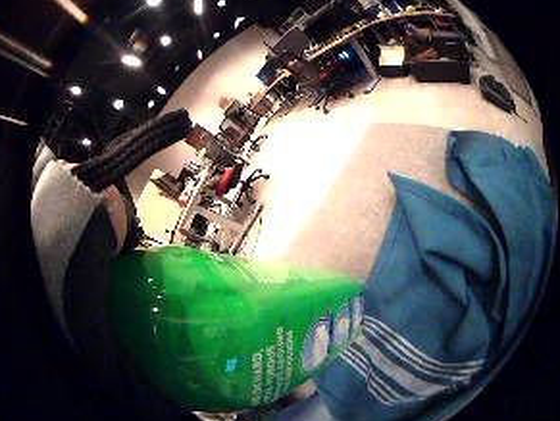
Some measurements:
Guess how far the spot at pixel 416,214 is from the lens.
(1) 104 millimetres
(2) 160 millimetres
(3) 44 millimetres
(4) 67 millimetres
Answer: 1
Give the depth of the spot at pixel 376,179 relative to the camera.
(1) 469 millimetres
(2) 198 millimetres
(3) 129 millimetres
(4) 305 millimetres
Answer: 2
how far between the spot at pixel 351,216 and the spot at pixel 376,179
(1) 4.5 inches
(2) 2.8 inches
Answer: 2
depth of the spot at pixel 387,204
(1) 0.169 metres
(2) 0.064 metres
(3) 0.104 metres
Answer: 1
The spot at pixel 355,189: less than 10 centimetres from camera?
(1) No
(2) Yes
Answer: 1
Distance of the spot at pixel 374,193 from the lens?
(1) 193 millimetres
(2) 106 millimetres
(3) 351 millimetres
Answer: 1
